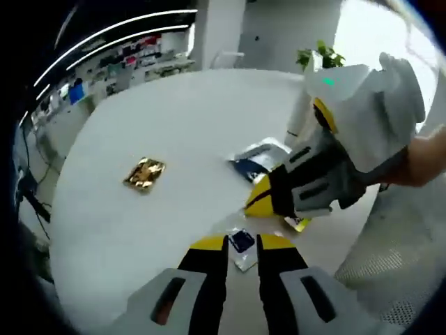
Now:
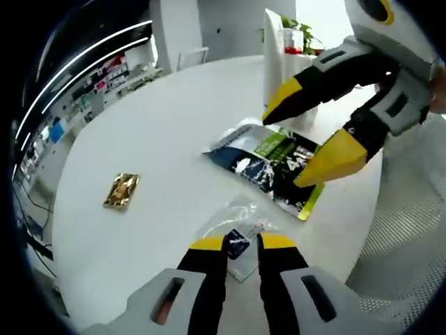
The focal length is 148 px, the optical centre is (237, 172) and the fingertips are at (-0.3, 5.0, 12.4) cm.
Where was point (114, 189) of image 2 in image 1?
[136, 171]
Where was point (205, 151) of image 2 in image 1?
[230, 159]
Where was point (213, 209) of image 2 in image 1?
[226, 211]
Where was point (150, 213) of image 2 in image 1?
[172, 202]
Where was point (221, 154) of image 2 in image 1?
[243, 165]
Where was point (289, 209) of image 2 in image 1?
[289, 220]
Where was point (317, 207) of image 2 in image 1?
[311, 224]
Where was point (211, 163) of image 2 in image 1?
[233, 171]
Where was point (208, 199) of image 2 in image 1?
[225, 201]
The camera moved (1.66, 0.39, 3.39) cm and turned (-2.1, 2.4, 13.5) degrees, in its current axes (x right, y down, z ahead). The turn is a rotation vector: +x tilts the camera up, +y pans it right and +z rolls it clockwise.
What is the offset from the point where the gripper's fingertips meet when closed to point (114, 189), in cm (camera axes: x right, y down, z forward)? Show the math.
Same point in image 1: (136, 171)
Lens distortion: too large to triangulate
Depth by eye ≈ 16.9 cm
Right of the camera ≈ -19.3 cm
Down from the camera ≈ 2.8 cm
From the fingertips = (right, down, depth) − fingertips = (-19.3, 2.8, 16.9) − (-0.3, 5.0, 12.4) = (-19.0, -2.2, 4.5) cm
Would the fingertips close on that exact spot? no
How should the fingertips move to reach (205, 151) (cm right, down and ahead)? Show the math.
Same point in image 1: (230, 159)
Lens distortion: small
Corrected for the turn = (230, 159) rotated by (2.1, -2.4, -13.5) degrees = (220, 156)
Parallax in x = 220 − 205 = 15 px
Pixels from centre = 220 − 237 = -17 px
Depth = (focal length × move right − pixels from centre × move ahead) / parallax = (148 × 1.66 − (-17) × 3.39) / 15 = (245.68 − (-57.63)) / 15 = 303.31 / 15 = 20.2 cm
Right of the camera = (x − centre x) × depth / focal length = (205 − 237) × 20.2 / 148 = -4.4 cm
Down from the camera = (y − centre y) × depth / focal length = (151 − 172) × 20.2 / 148 = -2.9 cm
From the fingertips = (right, down, depth) − fingertips = (-4.4, -2.9, 20.2) − (-0.3, 5.0, 12.4) = (-4.1, -7.9, 7.8) cm
Would the fingertips close on that exact spot? no
